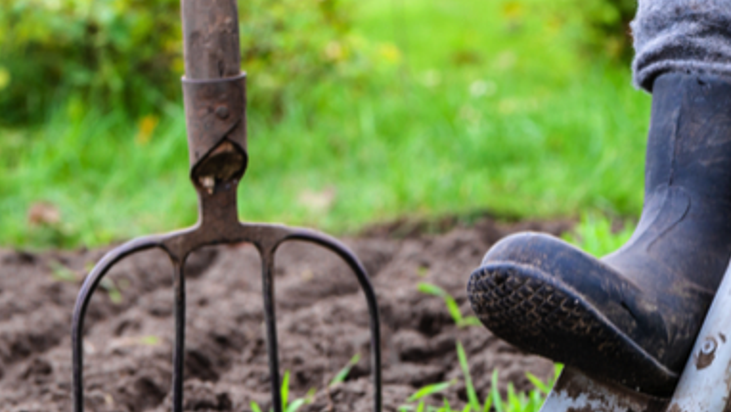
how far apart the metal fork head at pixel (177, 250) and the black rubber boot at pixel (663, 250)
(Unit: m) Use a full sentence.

From the metal fork head at pixel (177, 250) to the black rubber boot at pixel (663, 250) it is 0.35 metres.

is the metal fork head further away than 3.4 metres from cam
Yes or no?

no

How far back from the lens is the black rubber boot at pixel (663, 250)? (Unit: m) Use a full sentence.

The distance from the camera to the black rubber boot at pixel (663, 250) comes out to 1.39 metres.

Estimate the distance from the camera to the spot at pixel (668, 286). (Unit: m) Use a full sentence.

Along the camera's viewing axis, the spot at pixel (668, 286) is 1.38 metres out.

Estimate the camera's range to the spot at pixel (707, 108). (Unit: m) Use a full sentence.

The camera sees the spot at pixel (707, 108) at a depth of 1.42 metres.

